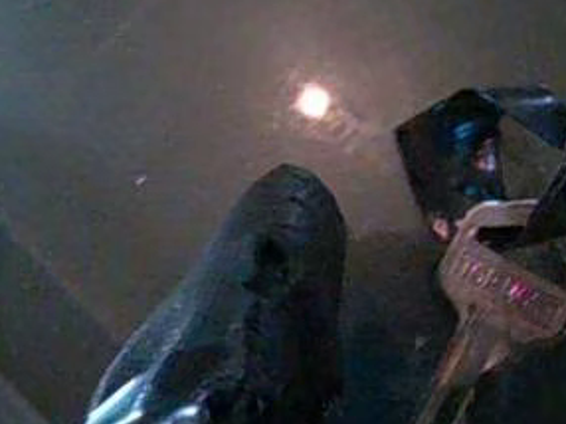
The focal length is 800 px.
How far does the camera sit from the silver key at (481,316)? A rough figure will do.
11cm.
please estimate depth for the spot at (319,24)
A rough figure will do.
14cm.
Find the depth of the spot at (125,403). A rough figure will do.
7cm.
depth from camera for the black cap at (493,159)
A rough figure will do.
12cm.
